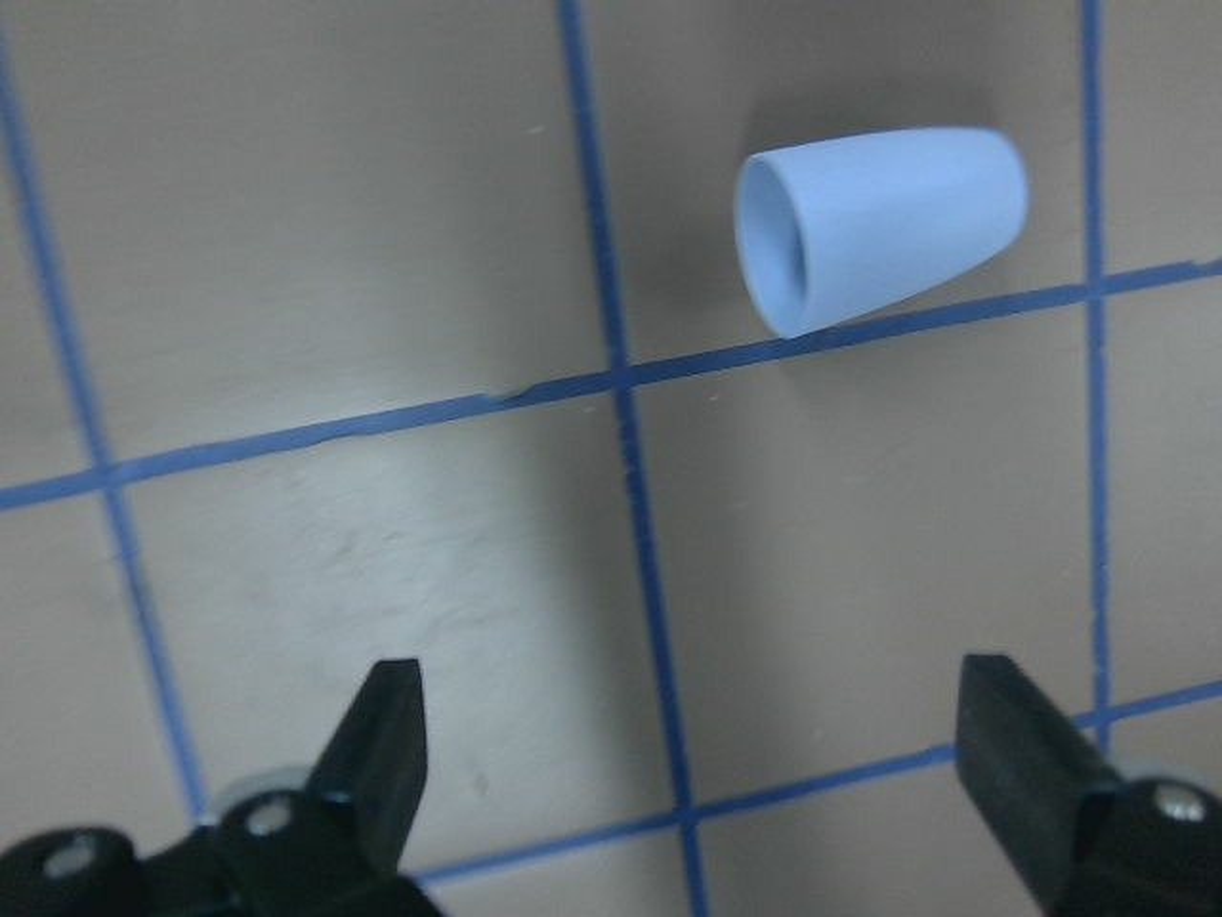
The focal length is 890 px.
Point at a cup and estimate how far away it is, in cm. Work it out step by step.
Location: (850, 224)
Edges: (740, 252), (1026, 194)
Apparent size = √((1026 − 740)² + (252 − 194)²) = 292 px
True size ≈ 12.1 cm
Distance from the camera = focal length × true size ÷ apparent size = 890 × 12.1 ÷ 292 = 36.9 cm
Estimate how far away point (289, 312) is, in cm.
39.9
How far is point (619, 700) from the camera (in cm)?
46.2
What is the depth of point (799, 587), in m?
0.46
